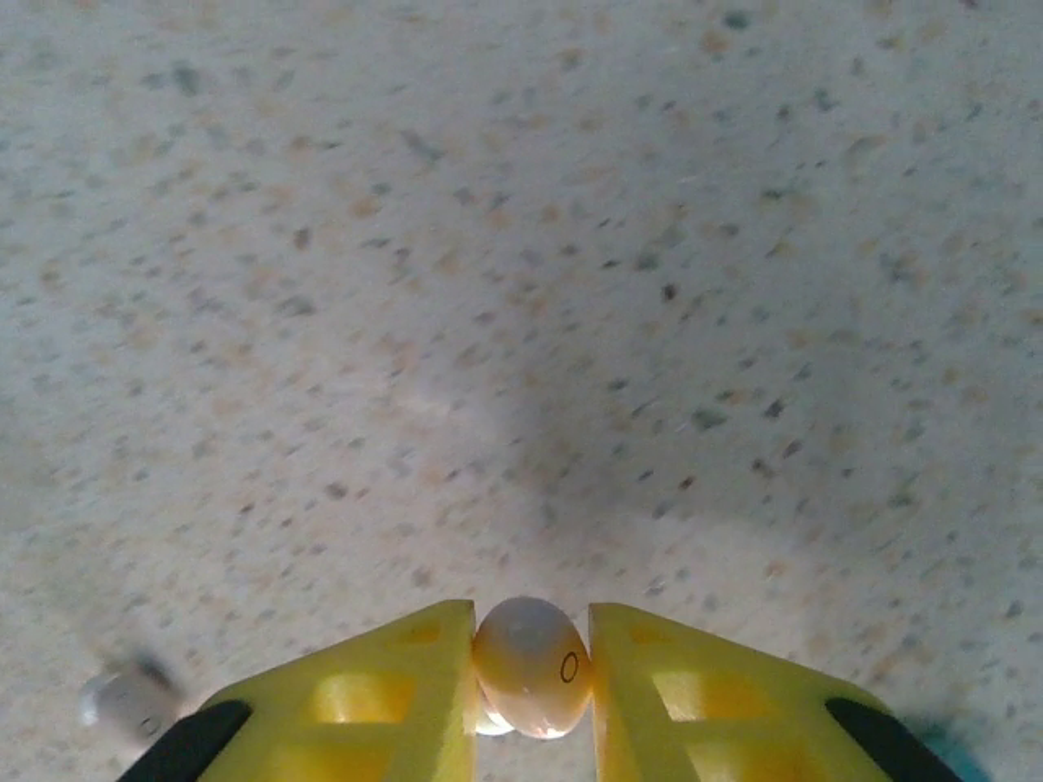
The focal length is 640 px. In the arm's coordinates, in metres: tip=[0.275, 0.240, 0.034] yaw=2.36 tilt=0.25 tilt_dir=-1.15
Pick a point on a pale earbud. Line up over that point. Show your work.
Pale earbud: at (525, 660)
Going straight down, the gripper lands at: (533, 634)
Offset right in the picture ≈ 0.001 m
Offset up in the picture ≈ 0.002 m
Picture right, in the arm's axes = (cos(yaw), sin(yaw)) = (cos(2.36), sin(2.36)) = (-0.710, 0.704)
Picture up, in the arm's axes = (-sin(yaw), cos(yaw)) = (-0.704, -0.710)
Move = offset right × picture right + offset up × picture up = 0.001 × (-0.710, 0.704) + 0.002 × (-0.704, -0.710) = (-0.002, -0.001) m
Goal = tip + move = (0.275, 0.240) + (-0.002, -0.001) = (0.273, 0.239) m
Length of the move = √((-0.002)² + (-0.001)²) = 0.002 m
Already lined up (within 0.02 m)? 0.002 < 0.02, so yes
